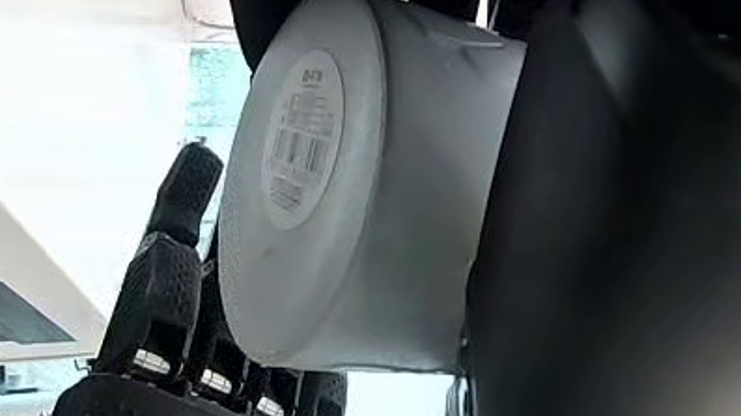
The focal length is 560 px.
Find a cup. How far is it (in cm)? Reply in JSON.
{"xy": [361, 204], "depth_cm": 7.7}
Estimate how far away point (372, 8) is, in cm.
8.6
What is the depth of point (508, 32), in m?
0.113
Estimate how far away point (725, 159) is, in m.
0.045
